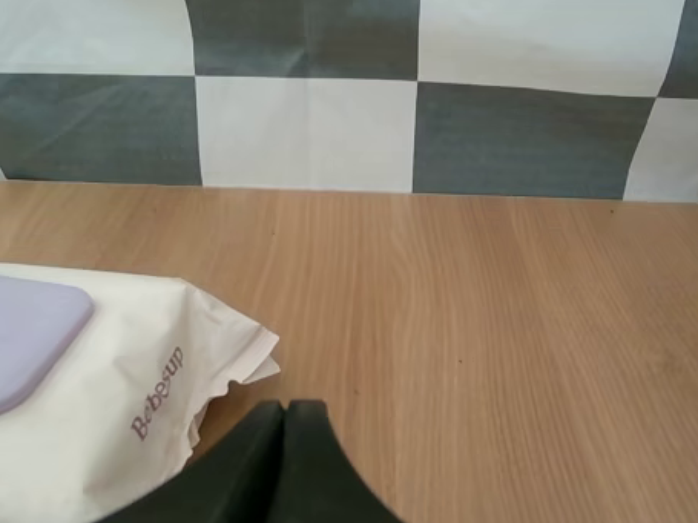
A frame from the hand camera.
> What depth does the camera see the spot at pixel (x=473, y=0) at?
36.6 cm.
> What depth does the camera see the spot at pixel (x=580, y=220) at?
41.4 cm.
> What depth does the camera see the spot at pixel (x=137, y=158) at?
43.9 cm.
